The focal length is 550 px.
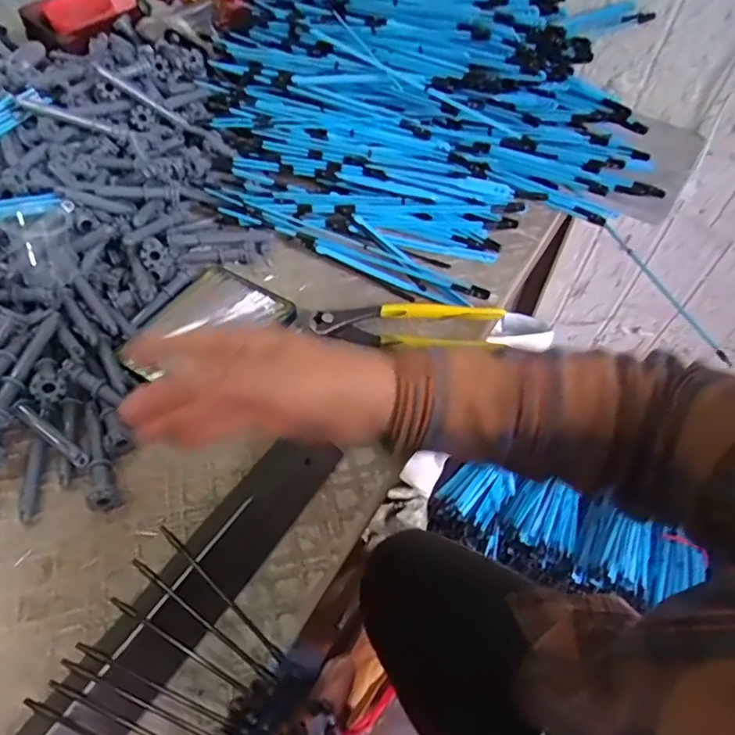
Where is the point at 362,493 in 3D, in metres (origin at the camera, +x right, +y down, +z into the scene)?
(-0.004, 0.089, 0.384)

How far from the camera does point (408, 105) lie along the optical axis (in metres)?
0.54

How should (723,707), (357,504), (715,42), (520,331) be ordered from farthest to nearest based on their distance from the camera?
(520,331), (715,42), (357,504), (723,707)

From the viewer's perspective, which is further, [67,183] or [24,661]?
[67,183]

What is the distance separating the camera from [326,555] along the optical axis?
360 millimetres

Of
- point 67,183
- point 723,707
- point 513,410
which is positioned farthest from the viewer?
point 67,183

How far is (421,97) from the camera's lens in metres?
0.53

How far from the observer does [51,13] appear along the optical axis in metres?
0.65

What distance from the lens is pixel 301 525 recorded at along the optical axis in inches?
14.66

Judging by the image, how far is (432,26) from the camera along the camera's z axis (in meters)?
0.53

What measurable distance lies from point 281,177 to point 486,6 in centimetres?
24.8

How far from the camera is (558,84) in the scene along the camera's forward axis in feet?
1.81

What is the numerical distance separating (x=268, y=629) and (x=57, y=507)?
170 mm

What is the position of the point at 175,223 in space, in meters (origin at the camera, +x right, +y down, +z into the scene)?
(-0.182, -0.137, 0.518)

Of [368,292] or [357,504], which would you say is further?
[368,292]

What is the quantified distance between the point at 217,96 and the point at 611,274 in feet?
1.95

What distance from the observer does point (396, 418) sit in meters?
0.31

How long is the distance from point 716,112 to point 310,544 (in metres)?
0.63

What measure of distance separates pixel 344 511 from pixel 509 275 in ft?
0.91

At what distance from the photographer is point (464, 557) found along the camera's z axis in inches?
23.87

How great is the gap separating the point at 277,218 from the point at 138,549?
12.14 inches

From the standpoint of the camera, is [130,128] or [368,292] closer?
[368,292]

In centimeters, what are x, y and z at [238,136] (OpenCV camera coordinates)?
(-13.8, -24.7, 58.4)
